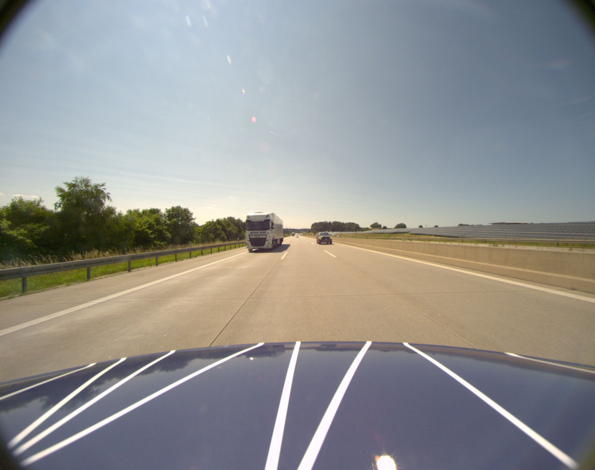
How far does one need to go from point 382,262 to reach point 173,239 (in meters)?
48.1

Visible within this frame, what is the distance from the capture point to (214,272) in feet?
32.9

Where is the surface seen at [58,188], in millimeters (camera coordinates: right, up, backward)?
(-29601, 5974, -25757)

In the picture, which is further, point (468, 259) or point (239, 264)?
point (239, 264)

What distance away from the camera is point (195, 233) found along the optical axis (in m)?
51.5

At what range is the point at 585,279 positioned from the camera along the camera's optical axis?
4.82 meters

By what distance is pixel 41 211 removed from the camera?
24212 mm

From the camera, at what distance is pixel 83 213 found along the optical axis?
25969 millimetres

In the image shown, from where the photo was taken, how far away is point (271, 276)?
8.45m

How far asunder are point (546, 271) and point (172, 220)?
55.2m

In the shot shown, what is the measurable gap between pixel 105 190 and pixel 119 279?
28.8m

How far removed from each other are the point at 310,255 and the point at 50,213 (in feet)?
105

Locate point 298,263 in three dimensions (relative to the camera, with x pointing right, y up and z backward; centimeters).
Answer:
(-2, -149, -1187)

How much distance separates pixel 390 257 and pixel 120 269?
15.6 metres

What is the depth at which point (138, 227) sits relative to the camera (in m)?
36.4

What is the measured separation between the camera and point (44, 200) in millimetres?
25599

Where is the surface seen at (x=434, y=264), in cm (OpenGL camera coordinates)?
(652, -131, -1006)

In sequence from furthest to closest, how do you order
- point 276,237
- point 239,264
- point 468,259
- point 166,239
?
point 166,239
point 276,237
point 239,264
point 468,259

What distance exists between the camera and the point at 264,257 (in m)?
15.6

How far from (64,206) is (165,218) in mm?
24411

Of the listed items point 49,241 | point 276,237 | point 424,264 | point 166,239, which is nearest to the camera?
point 424,264

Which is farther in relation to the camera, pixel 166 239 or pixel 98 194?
pixel 166 239

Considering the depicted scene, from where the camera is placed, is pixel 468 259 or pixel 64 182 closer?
pixel 468 259
